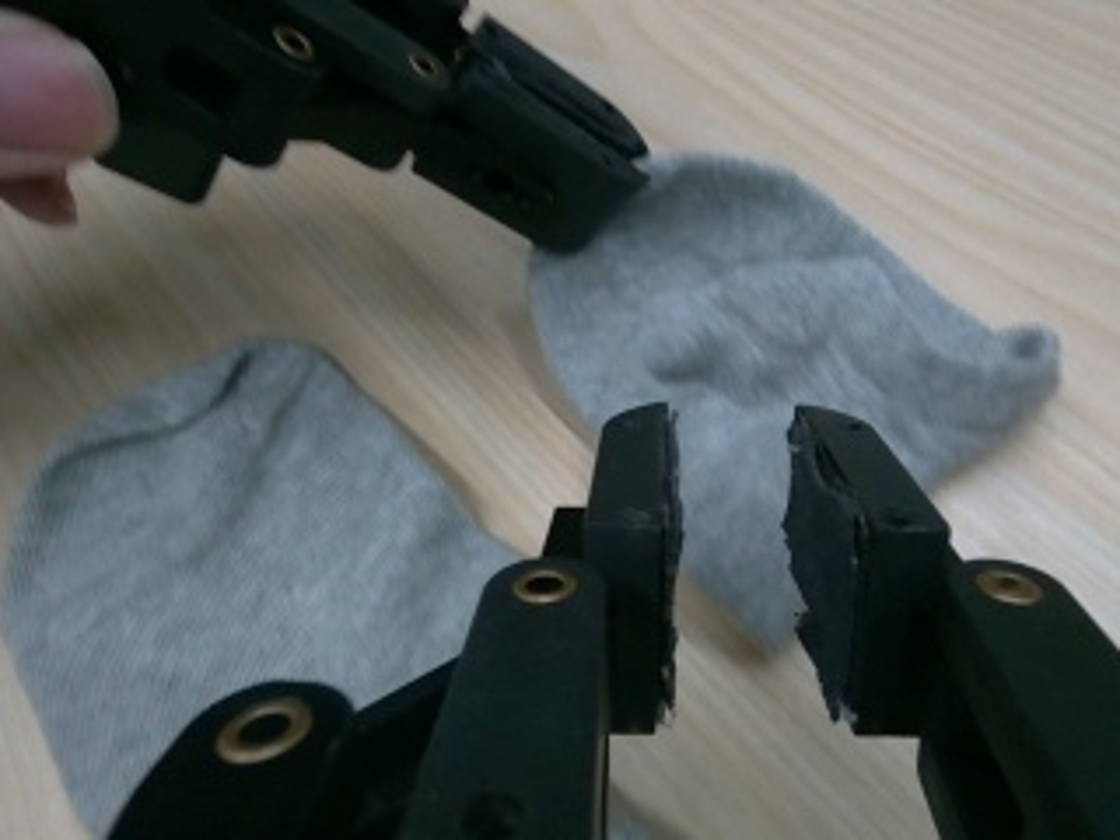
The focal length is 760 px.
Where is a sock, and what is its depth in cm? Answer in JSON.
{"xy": [250, 547], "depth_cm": 14.5}
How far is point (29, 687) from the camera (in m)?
0.135
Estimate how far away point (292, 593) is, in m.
0.140
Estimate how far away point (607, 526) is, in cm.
7.2
